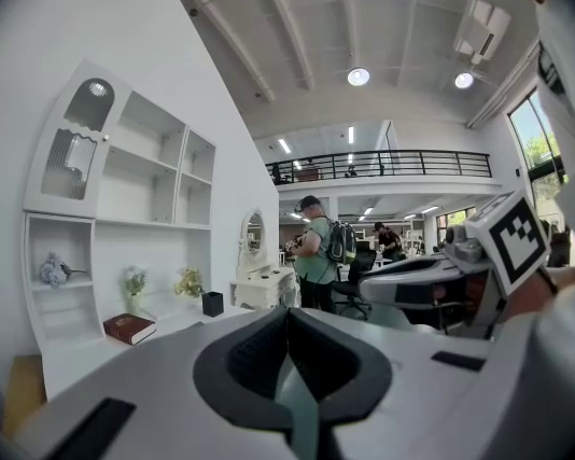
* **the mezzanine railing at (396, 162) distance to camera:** 4.2 m
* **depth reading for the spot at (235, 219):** 1.8 m
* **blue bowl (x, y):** no blue bowl in view
